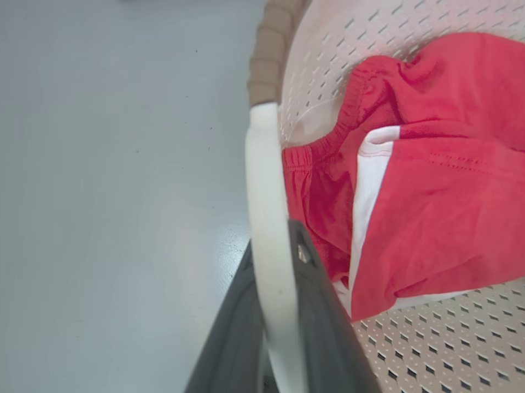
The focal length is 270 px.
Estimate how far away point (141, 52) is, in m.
0.387
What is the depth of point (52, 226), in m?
0.389
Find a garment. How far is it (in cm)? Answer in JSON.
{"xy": [435, 190], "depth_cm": 15.1}
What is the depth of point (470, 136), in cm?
14.1
